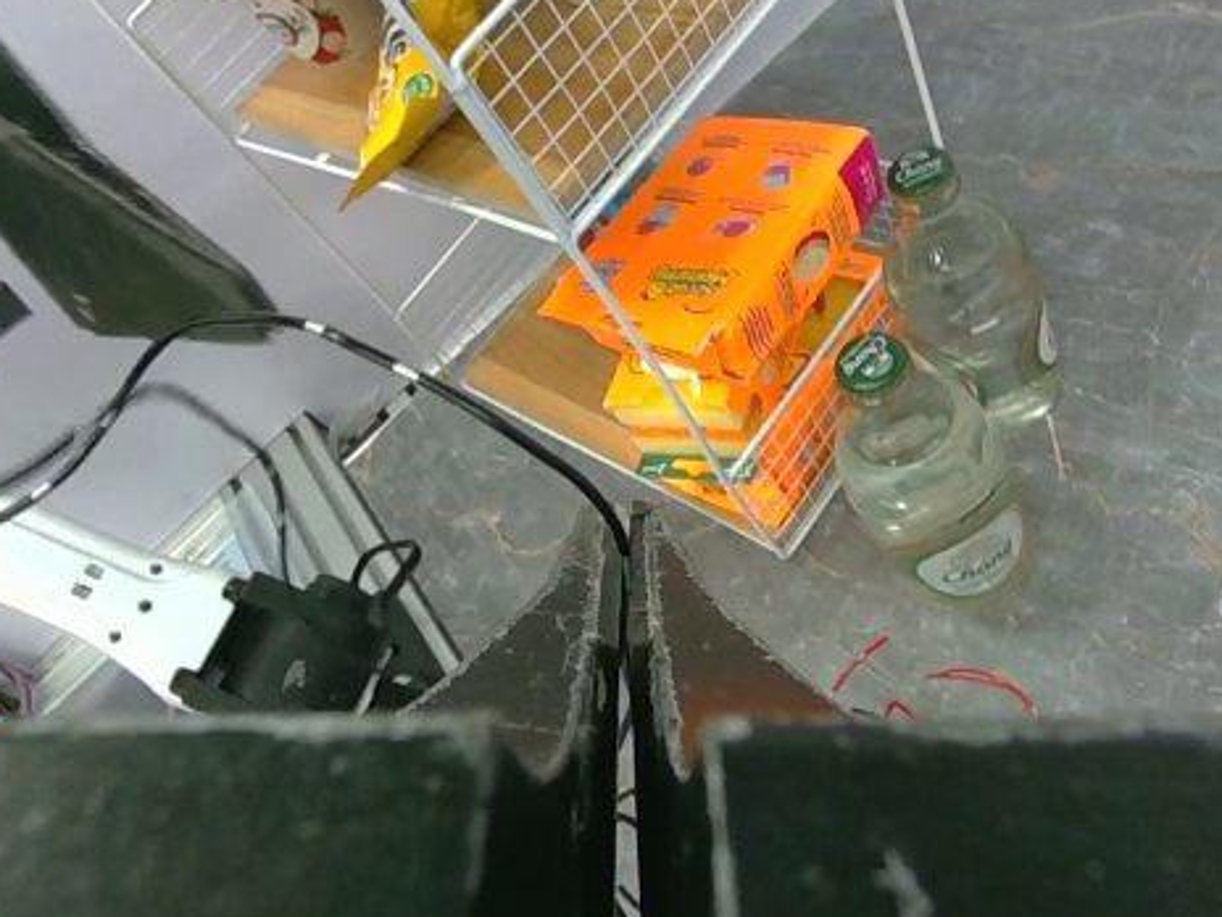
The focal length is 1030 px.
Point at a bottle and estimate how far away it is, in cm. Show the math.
Position in the image: (962, 272)
Edges: (898, 315), (1032, 259)
Size in pixels = sqrt((1032 - 898)**2 + (315 - 259)**2) = 145 px
Physical size ~ 6.1 cm
Depth = focal length * physical size / size in pixels = 1030 * 6.1 / 145 = 43.3 cm
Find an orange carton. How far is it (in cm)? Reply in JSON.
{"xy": [715, 259], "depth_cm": 46.7}
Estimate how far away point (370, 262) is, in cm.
73.6
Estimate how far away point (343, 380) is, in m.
0.803
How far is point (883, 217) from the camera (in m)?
0.521
